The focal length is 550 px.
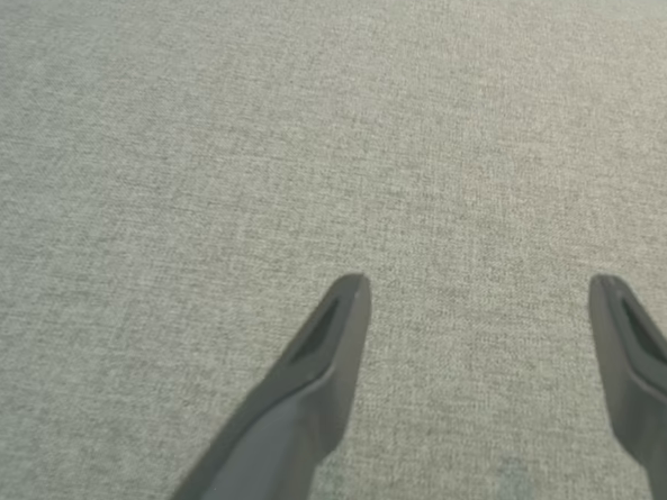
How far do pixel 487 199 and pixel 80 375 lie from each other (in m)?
0.131

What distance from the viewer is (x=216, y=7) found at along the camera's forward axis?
0.272 meters

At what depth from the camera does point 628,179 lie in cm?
19.5

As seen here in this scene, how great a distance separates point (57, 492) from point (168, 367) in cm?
3.5

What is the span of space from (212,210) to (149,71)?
0.268 feet

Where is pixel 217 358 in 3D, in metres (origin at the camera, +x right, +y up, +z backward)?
(-0.029, -0.029, -0.154)

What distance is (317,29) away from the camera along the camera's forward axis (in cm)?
26.0

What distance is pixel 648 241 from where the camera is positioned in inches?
6.89

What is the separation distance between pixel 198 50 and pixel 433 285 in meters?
0.149

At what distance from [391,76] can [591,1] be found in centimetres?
18.0

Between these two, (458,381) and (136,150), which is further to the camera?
(136,150)

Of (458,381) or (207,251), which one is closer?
(458,381)

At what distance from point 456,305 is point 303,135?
89 mm

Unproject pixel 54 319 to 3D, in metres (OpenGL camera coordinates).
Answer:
(-0.071, -0.018, -0.162)

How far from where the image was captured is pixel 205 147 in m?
0.204

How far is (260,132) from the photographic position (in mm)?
210

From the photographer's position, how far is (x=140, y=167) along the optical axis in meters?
0.197

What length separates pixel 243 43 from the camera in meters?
0.249

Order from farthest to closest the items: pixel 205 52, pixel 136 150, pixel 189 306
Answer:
pixel 205 52, pixel 136 150, pixel 189 306

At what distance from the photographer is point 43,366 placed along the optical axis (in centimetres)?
15.4

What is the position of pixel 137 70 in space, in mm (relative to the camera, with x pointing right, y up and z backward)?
(-73, 70, -233)

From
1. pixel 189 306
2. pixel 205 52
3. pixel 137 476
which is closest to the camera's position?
pixel 137 476

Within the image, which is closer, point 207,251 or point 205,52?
point 207,251
